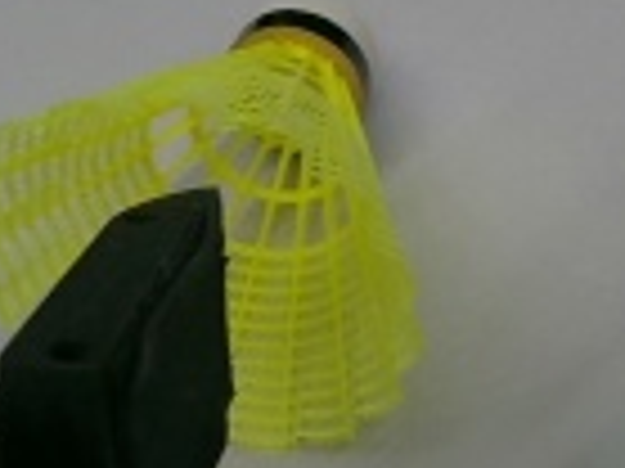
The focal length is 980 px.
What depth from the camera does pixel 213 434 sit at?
0.10 m

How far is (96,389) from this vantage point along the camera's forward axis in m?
0.07

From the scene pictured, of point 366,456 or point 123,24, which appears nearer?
point 366,456

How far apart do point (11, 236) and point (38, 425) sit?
0.249 ft

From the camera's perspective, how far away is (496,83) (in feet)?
0.62

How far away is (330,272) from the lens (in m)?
0.16

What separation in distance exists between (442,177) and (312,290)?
0.04 metres

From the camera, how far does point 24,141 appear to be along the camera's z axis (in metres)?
0.14

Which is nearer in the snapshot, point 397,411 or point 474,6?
point 397,411

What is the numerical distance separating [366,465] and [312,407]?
13 mm

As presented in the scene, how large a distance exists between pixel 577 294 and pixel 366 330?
3.6 cm

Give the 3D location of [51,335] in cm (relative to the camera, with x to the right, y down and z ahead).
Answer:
(-2.0, 0.8, 8.0)

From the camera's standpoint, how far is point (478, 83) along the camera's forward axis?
19.1 cm

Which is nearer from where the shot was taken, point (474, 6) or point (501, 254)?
point (501, 254)

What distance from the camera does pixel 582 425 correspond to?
0.14m

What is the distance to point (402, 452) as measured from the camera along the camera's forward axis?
0.15 m

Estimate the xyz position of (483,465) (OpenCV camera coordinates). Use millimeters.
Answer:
(26, 35, 145)

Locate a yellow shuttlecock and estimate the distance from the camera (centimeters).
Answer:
(258,231), 17.5 centimeters
